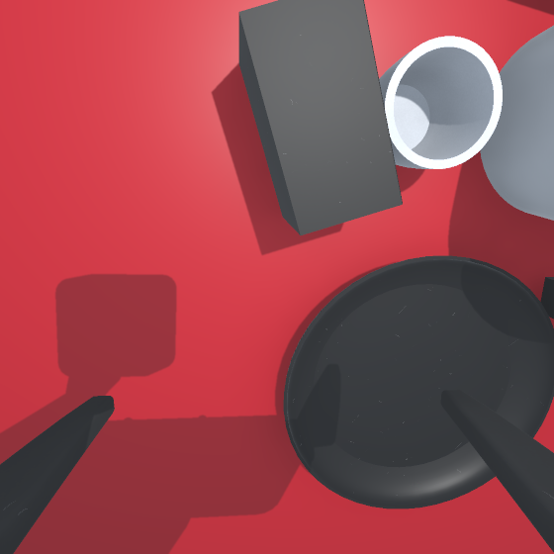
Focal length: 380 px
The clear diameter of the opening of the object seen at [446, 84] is 4.3cm.
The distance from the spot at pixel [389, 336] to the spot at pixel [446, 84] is 14.1cm.
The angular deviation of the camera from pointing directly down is 16°.
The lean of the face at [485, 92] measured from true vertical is 0°.
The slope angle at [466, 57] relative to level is 89°.
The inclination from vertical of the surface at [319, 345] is 67°.
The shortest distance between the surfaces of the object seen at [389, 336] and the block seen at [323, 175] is 4.0cm.
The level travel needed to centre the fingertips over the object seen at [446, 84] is 12.5cm.
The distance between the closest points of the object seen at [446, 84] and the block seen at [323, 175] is 0.4cm.
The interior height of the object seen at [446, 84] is 4.7cm.
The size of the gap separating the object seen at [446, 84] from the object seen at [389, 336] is 4.9cm.
